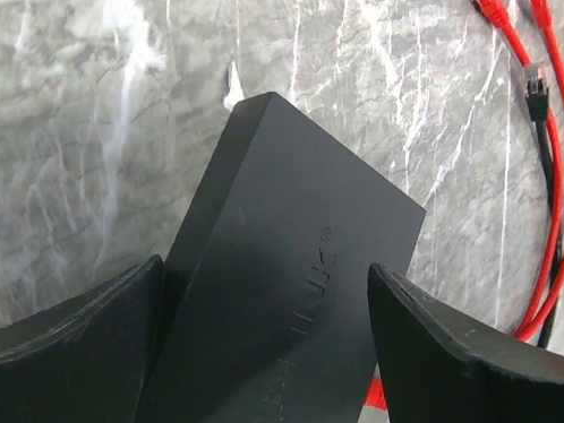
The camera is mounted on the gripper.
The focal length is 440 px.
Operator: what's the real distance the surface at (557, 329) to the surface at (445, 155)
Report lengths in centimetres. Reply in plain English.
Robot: Close to 21.0 cm.
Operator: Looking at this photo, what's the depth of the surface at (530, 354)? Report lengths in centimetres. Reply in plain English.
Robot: About 7.4 cm.
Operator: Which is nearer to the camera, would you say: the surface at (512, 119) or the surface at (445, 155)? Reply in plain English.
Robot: I'd say the surface at (445, 155).
